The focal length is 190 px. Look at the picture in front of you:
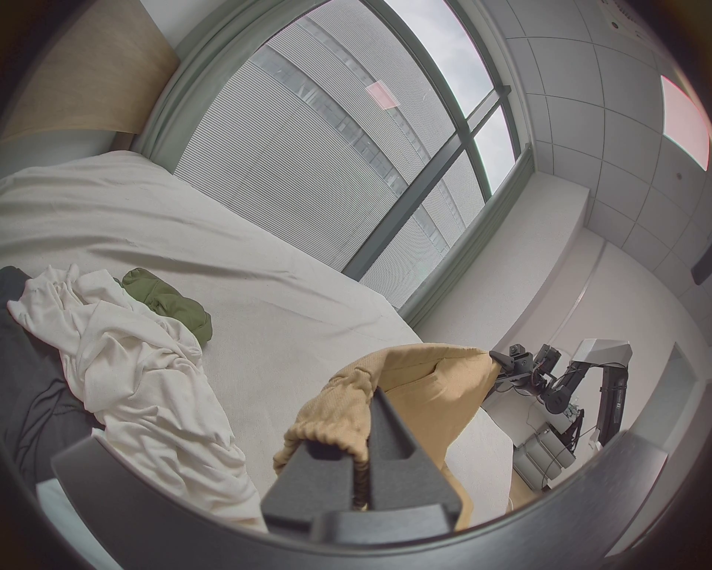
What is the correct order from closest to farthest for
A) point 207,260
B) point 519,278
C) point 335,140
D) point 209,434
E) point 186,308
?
1. point 209,434
2. point 186,308
3. point 207,260
4. point 335,140
5. point 519,278

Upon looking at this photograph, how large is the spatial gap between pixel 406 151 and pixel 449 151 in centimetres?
40.0

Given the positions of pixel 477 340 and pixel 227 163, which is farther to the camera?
pixel 477 340

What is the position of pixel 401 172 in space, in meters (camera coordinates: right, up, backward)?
(0.349, 0.864, -1.316)

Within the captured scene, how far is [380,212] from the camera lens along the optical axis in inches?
56.63

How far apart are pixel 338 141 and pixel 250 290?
1.09 meters

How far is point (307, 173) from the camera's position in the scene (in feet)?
3.46

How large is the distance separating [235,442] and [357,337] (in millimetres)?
502

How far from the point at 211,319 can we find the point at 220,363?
0.09m

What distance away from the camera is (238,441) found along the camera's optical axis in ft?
0.56

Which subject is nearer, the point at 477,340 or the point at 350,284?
the point at 350,284

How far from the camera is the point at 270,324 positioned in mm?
399

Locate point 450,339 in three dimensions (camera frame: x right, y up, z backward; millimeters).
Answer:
(993, -568, -1850)

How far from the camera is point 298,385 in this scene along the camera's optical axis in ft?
1.03

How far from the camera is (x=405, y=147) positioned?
1.21m

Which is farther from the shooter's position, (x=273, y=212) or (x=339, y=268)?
(x=339, y=268)

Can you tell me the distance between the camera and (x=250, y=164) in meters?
0.88

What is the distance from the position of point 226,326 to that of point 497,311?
2.15 meters

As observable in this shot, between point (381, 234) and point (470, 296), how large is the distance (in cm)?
124.0

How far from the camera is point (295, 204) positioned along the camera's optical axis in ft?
3.69

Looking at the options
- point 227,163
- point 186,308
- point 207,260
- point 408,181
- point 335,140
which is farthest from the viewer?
point 408,181

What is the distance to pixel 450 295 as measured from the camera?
2023 mm

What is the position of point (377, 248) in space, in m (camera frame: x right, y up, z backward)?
(0.165, 0.281, -1.441)
